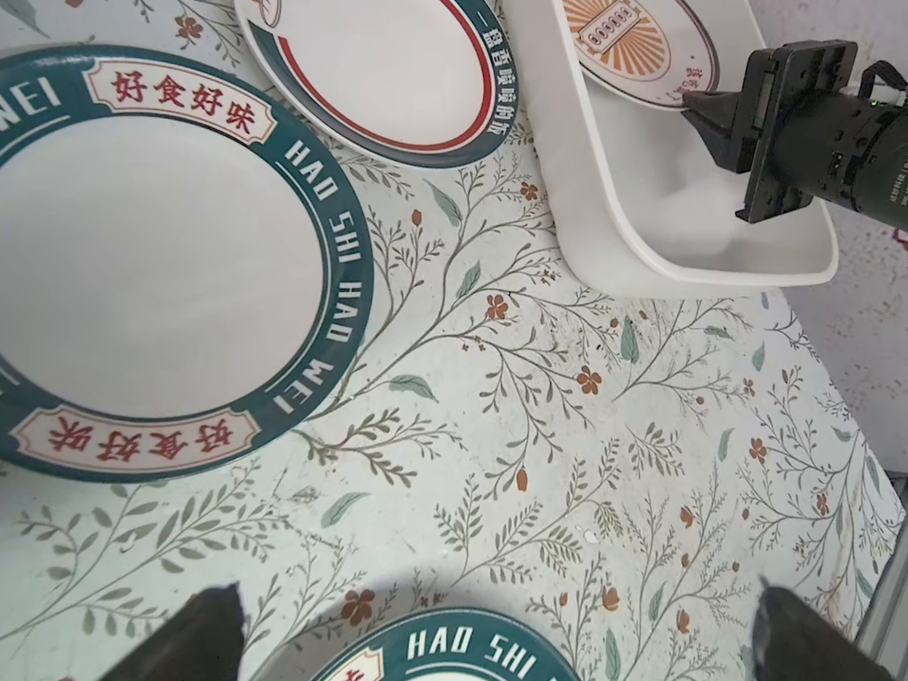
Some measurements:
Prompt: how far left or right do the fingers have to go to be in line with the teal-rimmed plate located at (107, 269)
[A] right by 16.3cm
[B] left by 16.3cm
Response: B

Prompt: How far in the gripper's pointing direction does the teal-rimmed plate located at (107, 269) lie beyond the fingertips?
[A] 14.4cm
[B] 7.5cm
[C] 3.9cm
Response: A

